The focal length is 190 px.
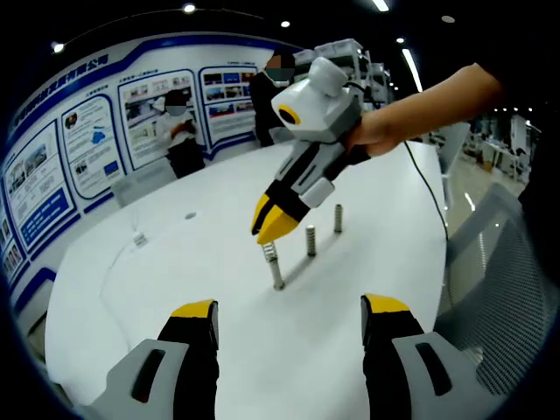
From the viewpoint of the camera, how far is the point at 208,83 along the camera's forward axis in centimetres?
175.6

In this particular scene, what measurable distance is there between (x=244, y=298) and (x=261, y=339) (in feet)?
0.233

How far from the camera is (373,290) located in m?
0.226

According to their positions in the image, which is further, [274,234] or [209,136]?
[209,136]

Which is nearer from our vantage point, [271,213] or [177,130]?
[271,213]

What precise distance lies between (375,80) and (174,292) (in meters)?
3.853

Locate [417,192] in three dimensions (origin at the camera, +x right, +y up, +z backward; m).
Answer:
(0.396, 0.065, -0.450)

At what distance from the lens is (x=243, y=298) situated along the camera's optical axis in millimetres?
247

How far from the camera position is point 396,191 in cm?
47.6

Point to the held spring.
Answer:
[270,254]

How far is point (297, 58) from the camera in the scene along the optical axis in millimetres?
2007

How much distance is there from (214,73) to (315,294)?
262.3cm

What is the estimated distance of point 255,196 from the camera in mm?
555

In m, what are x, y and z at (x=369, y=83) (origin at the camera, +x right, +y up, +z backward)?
(1.319, 2.052, -2.143)

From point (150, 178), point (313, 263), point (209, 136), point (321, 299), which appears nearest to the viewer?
point (321, 299)

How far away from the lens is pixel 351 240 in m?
0.328

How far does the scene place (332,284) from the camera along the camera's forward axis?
251mm

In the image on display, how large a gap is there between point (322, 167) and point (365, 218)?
0.262 meters
